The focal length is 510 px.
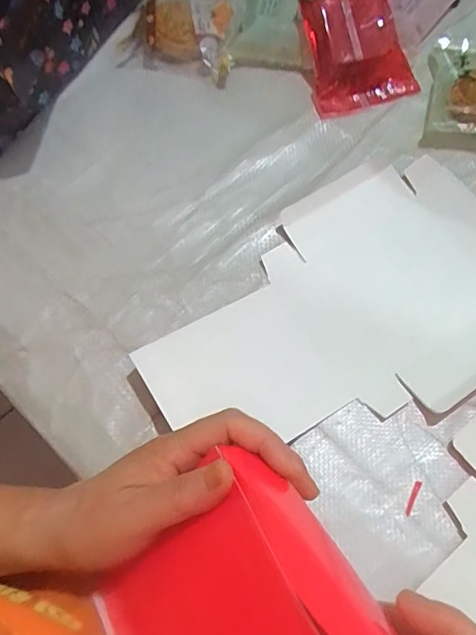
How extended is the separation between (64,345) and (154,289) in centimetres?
9.1

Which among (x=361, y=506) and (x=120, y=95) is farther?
(x=120, y=95)

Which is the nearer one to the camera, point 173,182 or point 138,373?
point 138,373

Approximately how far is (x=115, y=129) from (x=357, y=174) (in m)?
0.255

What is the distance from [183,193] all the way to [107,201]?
7.5cm

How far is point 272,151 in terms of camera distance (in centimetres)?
51.2

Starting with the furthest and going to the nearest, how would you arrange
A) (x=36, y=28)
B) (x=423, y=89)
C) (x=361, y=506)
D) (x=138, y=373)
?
(x=423, y=89) → (x=36, y=28) → (x=138, y=373) → (x=361, y=506)

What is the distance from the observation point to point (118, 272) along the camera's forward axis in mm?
470

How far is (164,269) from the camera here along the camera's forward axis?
0.469 metres

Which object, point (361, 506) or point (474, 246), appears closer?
point (361, 506)

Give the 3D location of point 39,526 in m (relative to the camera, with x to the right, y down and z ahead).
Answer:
(-0.107, 0.113, 0.274)

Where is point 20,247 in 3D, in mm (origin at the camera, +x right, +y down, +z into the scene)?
(-206, -66, 492)

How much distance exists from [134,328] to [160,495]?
212 millimetres

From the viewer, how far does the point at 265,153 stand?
1.682 ft

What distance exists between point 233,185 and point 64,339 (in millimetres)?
217

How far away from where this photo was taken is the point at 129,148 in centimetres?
53.2

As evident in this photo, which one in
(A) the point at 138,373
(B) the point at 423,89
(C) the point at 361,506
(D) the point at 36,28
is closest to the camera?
(C) the point at 361,506

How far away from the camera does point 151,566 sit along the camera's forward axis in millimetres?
281

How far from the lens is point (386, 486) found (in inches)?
14.85

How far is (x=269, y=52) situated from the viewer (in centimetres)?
54.1

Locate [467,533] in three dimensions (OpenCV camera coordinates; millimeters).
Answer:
(165, 156, 350)

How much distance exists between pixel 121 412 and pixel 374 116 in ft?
1.246

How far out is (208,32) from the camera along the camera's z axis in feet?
1.759
